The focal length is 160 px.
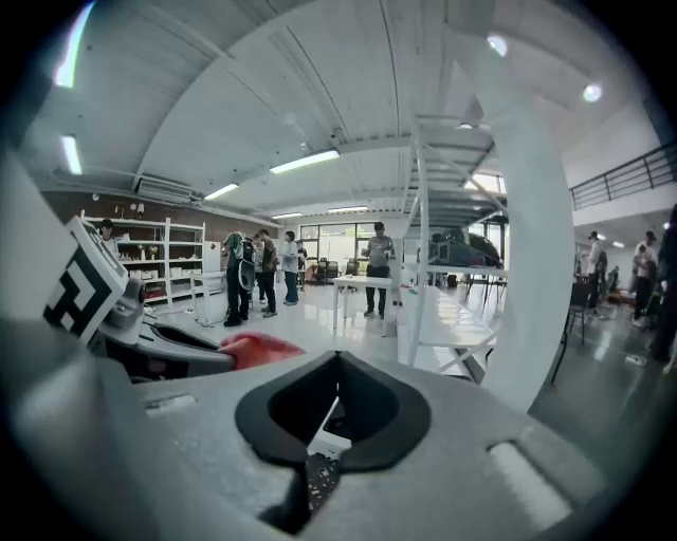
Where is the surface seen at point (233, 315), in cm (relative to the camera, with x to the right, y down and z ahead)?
(-165.2, 68.4, 215.8)

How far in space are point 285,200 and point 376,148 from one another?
10.872 ft

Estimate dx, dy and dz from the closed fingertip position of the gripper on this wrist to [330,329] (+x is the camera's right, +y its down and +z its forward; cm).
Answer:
(-13.9, 84.0, 226.7)

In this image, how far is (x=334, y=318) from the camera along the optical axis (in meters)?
2.363

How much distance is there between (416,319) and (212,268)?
5.021 meters

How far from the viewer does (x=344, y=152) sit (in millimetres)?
2180

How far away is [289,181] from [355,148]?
6.414ft

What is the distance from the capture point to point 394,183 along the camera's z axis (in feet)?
11.113

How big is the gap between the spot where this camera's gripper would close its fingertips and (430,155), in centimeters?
146.1

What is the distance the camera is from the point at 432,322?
1039 millimetres

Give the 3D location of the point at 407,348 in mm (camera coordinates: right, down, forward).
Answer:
(694, 790, 1475)

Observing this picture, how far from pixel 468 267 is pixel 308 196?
4444 mm

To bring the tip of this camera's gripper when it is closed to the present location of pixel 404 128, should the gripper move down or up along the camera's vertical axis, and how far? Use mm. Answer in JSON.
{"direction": "up", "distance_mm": 2063}

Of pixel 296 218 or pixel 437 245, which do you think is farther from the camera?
pixel 296 218

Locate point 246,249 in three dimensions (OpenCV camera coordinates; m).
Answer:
(-1.473, -0.339, 2.310)

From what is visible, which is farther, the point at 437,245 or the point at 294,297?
the point at 294,297

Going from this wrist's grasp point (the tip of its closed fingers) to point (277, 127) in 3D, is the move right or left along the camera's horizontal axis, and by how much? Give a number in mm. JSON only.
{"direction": "left", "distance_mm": 880}

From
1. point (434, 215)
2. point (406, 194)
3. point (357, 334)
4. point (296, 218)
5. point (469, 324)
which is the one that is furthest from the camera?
point (296, 218)

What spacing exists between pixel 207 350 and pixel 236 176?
419.9 cm

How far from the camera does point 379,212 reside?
476.8 centimetres

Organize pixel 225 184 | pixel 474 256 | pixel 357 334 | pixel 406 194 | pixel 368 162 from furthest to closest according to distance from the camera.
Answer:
pixel 225 184
pixel 368 162
pixel 357 334
pixel 406 194
pixel 474 256

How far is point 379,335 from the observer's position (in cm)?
213.6

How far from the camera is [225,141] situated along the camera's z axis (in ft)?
5.826

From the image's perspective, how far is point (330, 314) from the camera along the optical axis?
9.902ft

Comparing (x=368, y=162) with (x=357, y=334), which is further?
(x=368, y=162)

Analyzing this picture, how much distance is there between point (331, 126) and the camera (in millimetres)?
1791

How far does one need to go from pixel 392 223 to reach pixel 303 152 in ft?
11.090
